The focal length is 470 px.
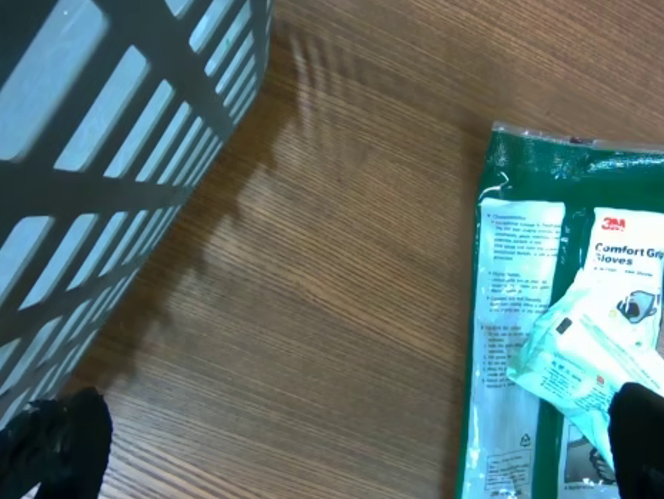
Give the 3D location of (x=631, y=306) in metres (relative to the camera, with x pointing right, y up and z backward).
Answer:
(0.194, -0.037, -0.283)

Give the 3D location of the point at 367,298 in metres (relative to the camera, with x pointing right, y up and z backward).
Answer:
(0.023, -0.030, -0.288)

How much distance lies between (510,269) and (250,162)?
0.171 metres

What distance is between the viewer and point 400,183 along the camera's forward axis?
0.287 m

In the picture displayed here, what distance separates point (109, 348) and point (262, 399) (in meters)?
0.095

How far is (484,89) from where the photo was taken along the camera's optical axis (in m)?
0.288

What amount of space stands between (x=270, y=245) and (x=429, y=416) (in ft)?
0.487

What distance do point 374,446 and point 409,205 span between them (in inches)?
6.09

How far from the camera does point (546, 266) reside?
0.913 ft

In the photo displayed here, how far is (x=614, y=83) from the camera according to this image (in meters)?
0.291

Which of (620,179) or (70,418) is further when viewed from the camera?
(620,179)

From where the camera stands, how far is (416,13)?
284mm

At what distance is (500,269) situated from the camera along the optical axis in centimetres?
27.8

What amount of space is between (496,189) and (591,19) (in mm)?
132

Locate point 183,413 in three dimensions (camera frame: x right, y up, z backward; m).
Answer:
(-0.089, -0.099, -0.288)

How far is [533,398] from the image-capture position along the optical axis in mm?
284

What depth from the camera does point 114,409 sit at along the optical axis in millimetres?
286

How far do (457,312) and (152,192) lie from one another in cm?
19.1

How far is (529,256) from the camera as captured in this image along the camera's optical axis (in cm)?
27.7

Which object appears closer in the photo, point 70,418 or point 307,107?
point 70,418
